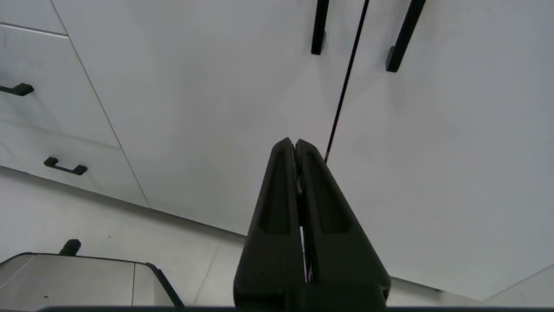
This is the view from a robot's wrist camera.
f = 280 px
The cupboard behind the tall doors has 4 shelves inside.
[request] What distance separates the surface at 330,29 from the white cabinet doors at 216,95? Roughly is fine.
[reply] 7 inches
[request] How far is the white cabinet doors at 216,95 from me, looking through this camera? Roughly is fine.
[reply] 16 inches
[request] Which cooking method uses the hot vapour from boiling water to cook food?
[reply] Steaming
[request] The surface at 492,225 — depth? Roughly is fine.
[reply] 17 inches
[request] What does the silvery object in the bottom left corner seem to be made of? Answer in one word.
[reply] Metal
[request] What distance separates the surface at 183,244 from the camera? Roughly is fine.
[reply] 29 inches
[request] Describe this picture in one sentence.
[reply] A dark gripper points toward white cabinets and drawers with black handles, above a pale floor with a silvery object in the lower left corner.
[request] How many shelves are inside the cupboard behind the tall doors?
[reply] The cupboard has 4 shelves inside.
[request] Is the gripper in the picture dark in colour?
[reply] Yes, the gripper is dark.
